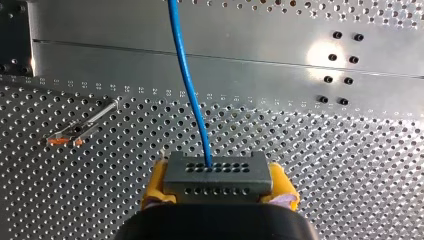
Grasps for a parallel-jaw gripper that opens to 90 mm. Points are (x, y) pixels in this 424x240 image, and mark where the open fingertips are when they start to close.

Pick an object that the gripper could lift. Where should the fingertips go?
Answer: [[46, 133], [105, 129]]

